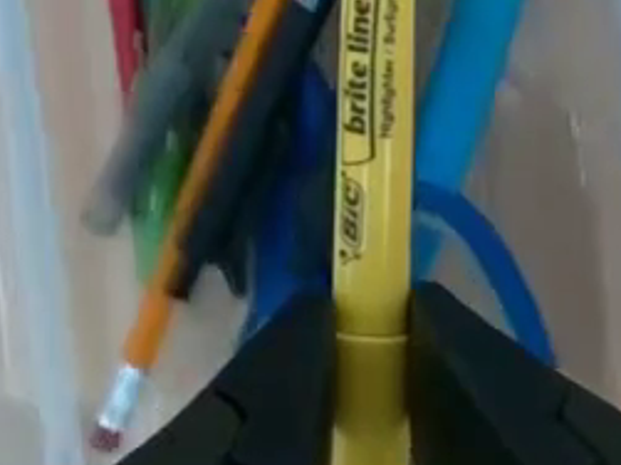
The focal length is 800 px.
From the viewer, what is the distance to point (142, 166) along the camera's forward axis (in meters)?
0.174

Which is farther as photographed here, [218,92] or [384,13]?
[218,92]

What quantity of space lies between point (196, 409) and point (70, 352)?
0.491 ft

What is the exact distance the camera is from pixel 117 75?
201 millimetres

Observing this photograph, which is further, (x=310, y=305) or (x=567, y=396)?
(x=310, y=305)

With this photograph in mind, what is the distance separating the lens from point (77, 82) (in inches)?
8.06

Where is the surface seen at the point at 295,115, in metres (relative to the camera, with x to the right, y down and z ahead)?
(-0.003, -0.024, 0.165)

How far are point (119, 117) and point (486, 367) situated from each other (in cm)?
14.5

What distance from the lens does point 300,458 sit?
0.063 meters

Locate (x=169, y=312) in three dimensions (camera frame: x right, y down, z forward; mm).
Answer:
(-30, 17, 170)

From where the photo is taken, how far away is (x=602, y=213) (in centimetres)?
17.3

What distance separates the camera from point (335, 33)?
16.6 centimetres

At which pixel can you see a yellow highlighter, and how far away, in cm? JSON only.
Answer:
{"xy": [372, 30], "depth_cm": 9.6}

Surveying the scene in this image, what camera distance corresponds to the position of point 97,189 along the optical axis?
20.3 cm

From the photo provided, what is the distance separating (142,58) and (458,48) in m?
0.076

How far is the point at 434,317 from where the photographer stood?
95 mm

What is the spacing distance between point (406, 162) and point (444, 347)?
2.4 cm

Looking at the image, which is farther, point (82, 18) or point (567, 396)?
point (82, 18)
